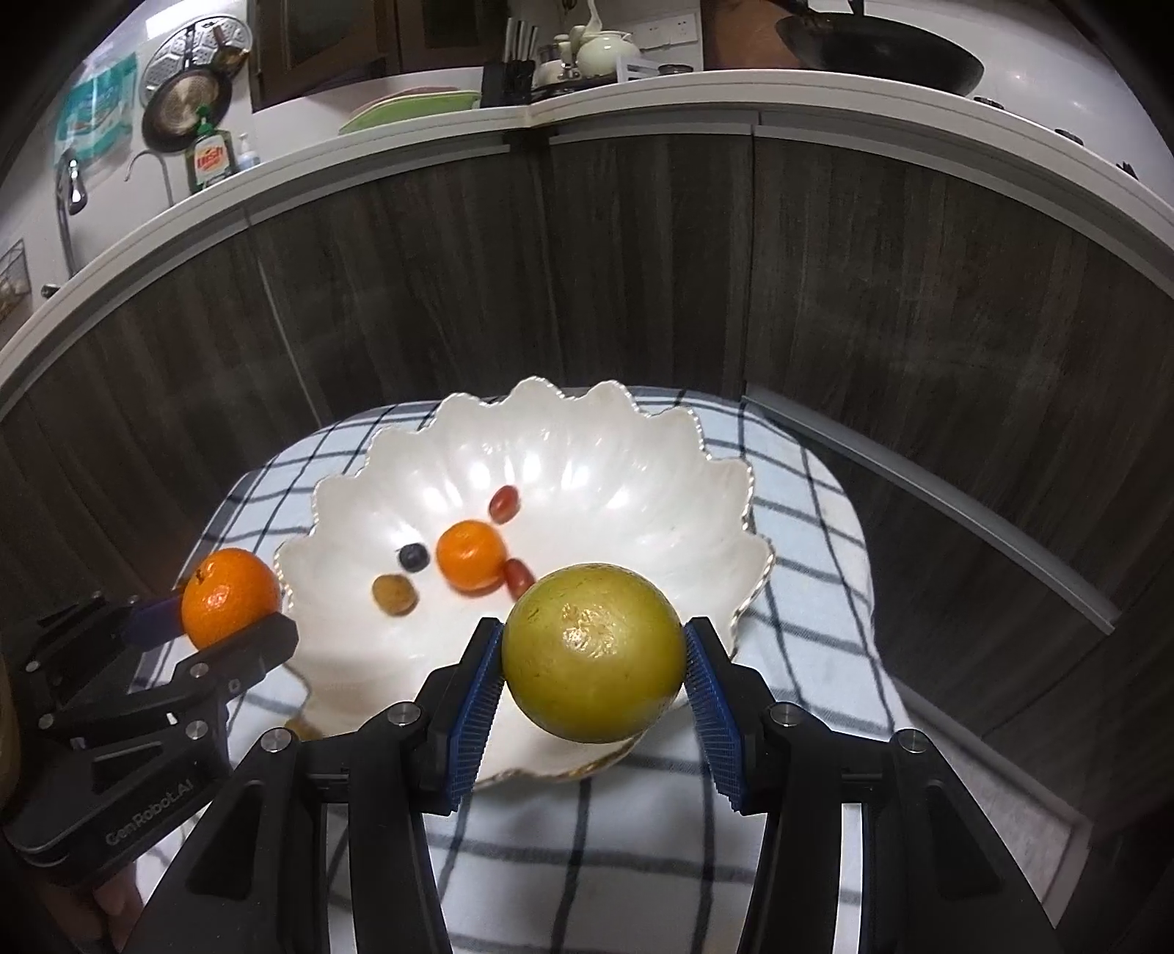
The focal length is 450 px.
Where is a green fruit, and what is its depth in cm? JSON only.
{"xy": [593, 643], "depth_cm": 9.2}
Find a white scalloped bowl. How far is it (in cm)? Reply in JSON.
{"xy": [621, 485], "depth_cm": 31.9}
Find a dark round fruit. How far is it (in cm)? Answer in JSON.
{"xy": [413, 558], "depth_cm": 29.1}
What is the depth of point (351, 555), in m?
0.278
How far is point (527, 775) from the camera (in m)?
0.149
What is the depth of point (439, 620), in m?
0.266
